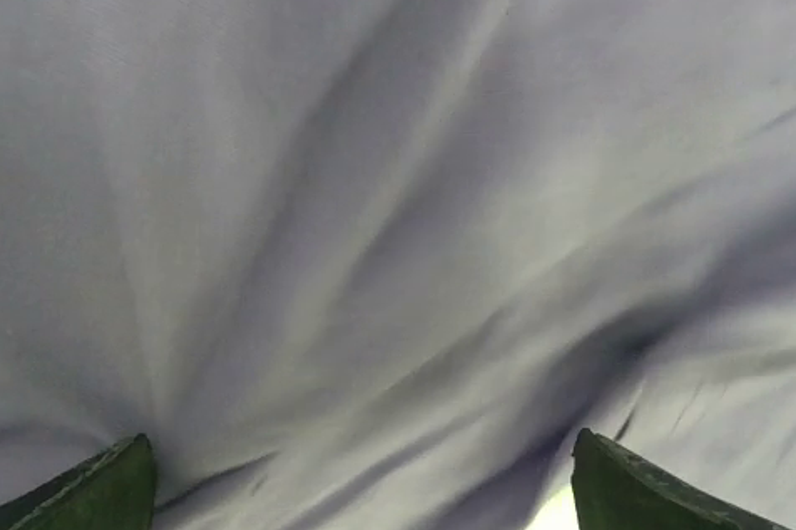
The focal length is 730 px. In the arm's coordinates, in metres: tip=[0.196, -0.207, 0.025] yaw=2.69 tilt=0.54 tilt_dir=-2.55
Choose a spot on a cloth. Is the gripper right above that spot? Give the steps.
Cloth: at (315, 219)
Going straight down, the gripper lands at: (346, 425)
Offset right in the image: about -0.006 m
Offset up in the image: about 0.046 m
Image right, in the arm's axes = (cos(yaw), sin(yaw)) = (cos(2.69), sin(2.69)) = (-0.900, 0.436)
Image up, in the arm's axes = (-sin(yaw), cos(yaw)) = (-0.436, -0.900)
Move = offset right * image right + offset up * image up = -0.006 * (-0.900, 0.436) + 0.046 * (-0.436, -0.900) = (-0.015, -0.044) m
Goal = tip + move = (0.196, -0.207) + (-0.015, -0.044) = (0.181, -0.251) m
Distance to move = sqrt((-0.015)^2 + (-0.044)^2) = 0.046 m
Lined up (within 0.02 m)? 0.046 >= 0.02, so no
